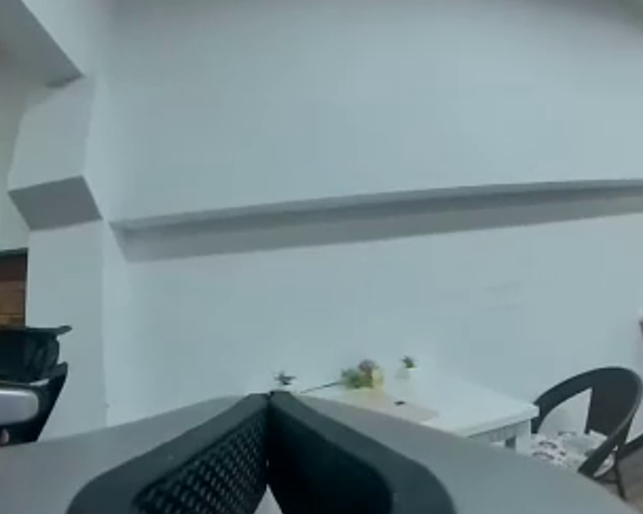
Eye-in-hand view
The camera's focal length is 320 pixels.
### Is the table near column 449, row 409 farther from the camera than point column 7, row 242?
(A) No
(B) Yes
A

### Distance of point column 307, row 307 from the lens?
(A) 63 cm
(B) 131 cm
B

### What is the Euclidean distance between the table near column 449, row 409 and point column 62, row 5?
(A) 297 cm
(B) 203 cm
B

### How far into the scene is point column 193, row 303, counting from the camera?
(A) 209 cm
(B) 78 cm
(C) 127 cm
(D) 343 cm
C

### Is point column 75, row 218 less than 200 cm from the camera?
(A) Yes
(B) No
A

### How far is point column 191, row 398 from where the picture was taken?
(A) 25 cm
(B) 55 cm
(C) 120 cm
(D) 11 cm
C

